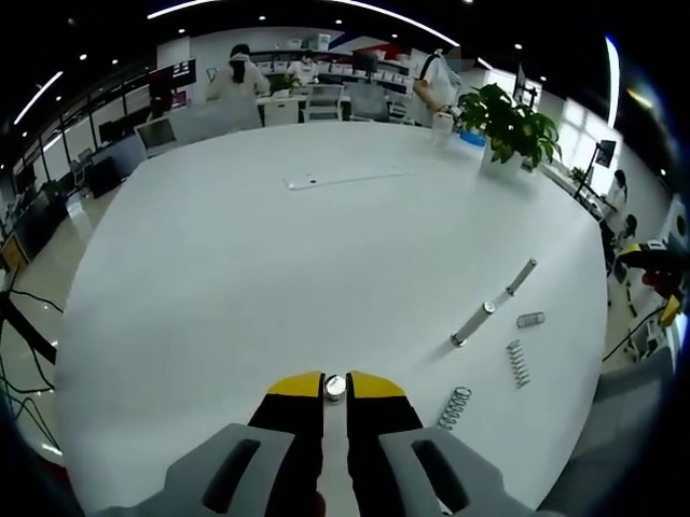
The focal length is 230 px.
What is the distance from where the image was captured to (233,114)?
85.3 centimetres

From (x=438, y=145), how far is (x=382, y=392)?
948mm

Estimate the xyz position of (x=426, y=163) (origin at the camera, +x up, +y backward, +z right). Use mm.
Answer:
(295, -557, 243)

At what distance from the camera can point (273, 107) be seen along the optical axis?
2.076 meters

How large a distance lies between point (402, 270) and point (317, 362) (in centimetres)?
14.3

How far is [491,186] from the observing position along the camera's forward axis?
1.711 feet

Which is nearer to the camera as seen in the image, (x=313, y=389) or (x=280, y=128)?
(x=313, y=389)

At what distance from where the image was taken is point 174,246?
10.16 inches

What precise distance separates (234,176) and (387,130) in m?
0.717

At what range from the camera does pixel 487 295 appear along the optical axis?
0.239m

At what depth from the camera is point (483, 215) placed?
38.1 centimetres

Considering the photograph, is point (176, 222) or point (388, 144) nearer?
point (176, 222)

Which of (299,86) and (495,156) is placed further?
(299,86)

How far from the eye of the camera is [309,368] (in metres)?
0.172

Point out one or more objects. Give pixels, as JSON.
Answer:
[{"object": "short metal pin", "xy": [335, 386]}]

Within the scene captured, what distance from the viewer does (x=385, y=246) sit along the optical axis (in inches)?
11.23

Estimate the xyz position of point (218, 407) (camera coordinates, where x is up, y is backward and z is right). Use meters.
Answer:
(-0.110, -0.138, -0.096)

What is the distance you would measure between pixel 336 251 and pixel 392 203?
0.160 meters
